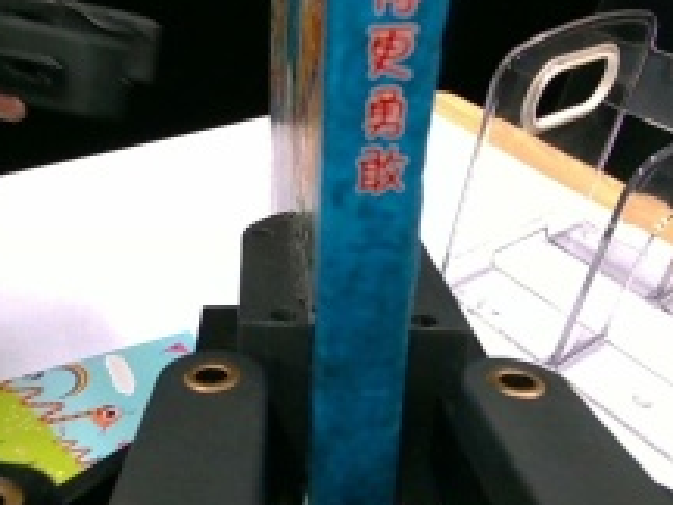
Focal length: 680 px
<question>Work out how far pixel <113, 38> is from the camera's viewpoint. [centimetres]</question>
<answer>22.5 centimetres</answer>
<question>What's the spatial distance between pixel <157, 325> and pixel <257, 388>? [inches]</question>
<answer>11.7 inches</answer>
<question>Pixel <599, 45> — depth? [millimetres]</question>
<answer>371 millimetres</answer>
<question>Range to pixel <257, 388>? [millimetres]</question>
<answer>71 millimetres</answer>
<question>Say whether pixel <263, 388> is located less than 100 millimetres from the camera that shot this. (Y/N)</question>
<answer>Y</answer>
